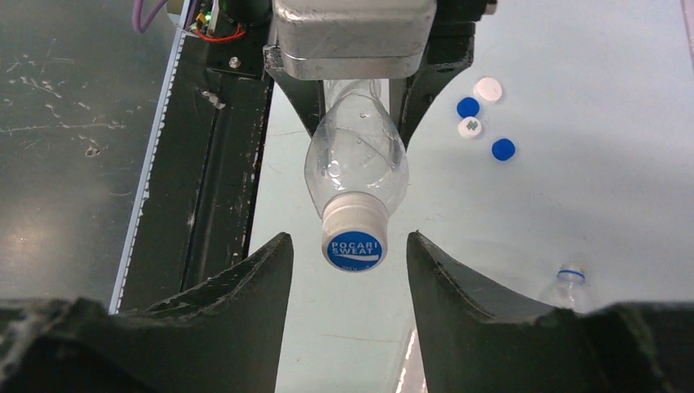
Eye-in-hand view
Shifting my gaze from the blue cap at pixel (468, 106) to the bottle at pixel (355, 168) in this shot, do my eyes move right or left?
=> left
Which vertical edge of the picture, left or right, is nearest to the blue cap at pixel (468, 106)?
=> right
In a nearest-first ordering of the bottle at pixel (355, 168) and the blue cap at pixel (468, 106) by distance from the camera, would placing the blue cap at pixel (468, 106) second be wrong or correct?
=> correct
